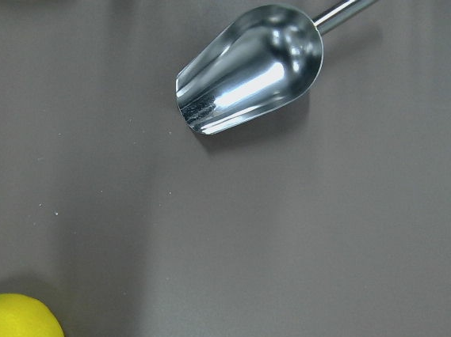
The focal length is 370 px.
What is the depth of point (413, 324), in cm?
36.1
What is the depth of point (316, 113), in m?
0.375
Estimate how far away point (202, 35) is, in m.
0.383
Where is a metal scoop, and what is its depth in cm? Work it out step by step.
Position in the image: (249, 70)
Edge pixels: (242, 15), (306, 91)
Apparent size = sqrt((306 - 242)^2 + (91 - 15)^2) = 99 px
True size: about 9.5 cm
Depth = focal length * true size / apparent size = 370 * 9.5 / 99 = 35.5 cm
